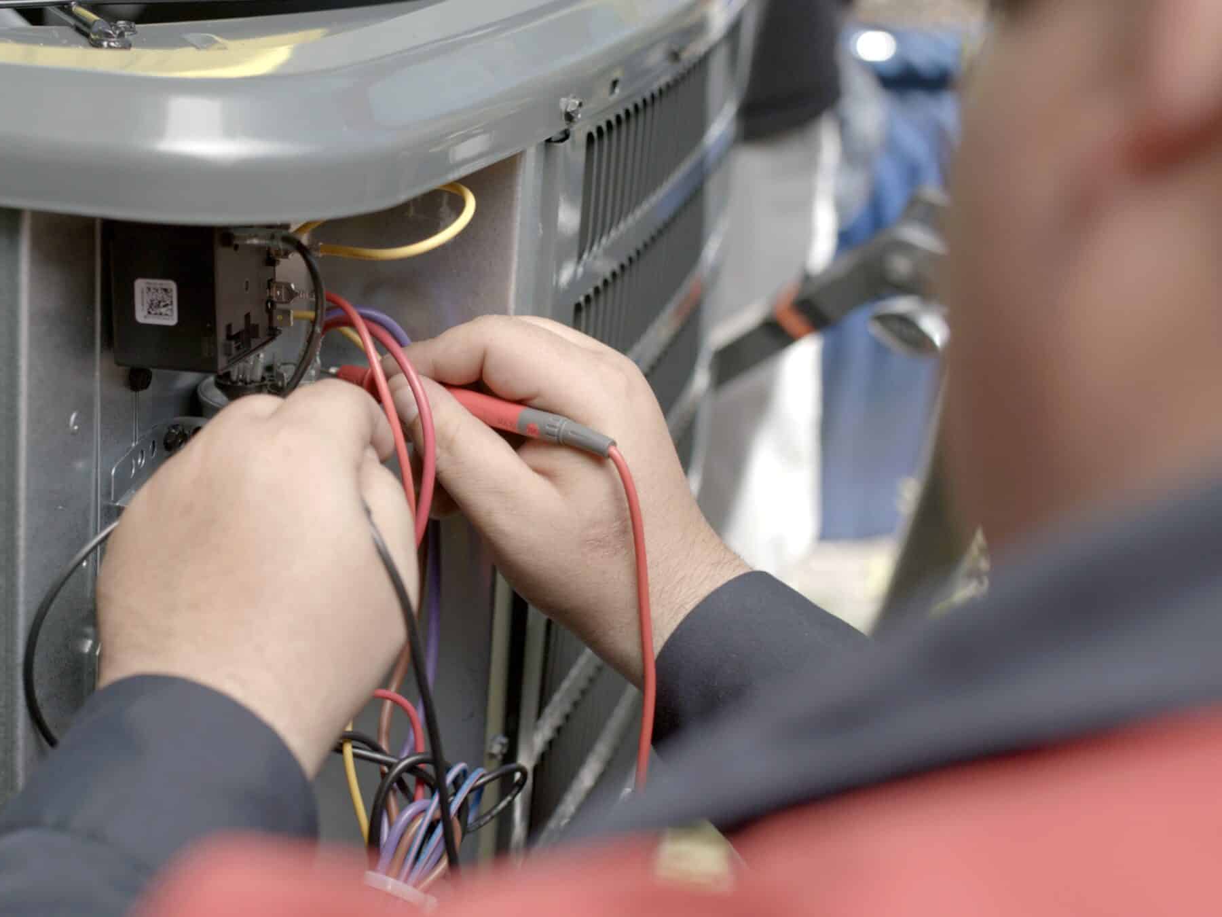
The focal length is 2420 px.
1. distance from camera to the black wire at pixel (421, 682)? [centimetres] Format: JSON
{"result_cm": 85.2}
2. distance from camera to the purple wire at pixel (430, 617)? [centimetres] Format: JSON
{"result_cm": 97.5}
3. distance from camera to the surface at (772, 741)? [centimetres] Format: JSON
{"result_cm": 61.6}
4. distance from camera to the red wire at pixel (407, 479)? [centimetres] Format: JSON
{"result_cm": 86.7}
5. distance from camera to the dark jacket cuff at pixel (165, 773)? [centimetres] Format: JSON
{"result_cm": 72.6}
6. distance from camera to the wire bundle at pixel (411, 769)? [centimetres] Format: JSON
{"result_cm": 90.2}
